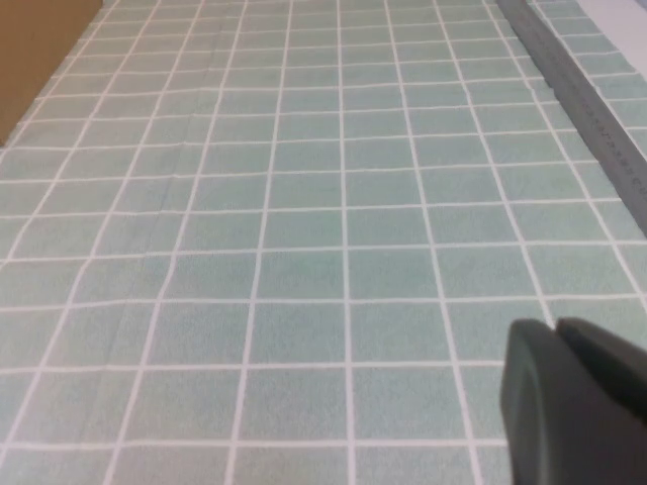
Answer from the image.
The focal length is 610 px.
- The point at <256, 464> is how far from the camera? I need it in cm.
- 24.9 cm.
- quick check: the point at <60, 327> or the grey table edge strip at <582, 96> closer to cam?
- The point at <60, 327>.
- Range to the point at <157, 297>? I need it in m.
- 0.325 m.
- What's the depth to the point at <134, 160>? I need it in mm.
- 433 mm.
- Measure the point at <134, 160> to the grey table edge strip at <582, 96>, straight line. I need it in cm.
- 33.7 cm.
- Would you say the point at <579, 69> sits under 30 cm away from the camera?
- No.
